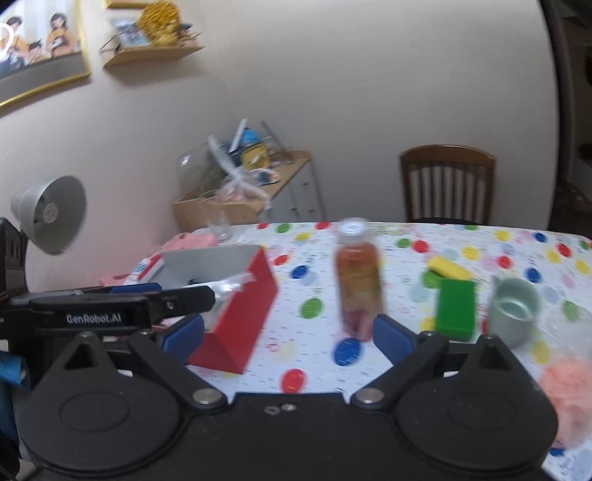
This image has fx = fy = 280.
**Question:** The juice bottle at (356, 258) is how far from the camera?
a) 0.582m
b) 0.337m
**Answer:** b

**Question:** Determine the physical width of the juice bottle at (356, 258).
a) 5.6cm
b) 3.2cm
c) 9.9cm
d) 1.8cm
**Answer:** a

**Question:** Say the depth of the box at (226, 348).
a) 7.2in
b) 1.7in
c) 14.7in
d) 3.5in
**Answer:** c

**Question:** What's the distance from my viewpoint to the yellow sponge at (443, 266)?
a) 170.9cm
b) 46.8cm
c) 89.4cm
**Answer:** b

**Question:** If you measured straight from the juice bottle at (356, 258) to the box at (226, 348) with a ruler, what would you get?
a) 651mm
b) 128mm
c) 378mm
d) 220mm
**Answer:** d

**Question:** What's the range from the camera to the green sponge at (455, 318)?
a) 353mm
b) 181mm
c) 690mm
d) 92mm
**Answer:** a

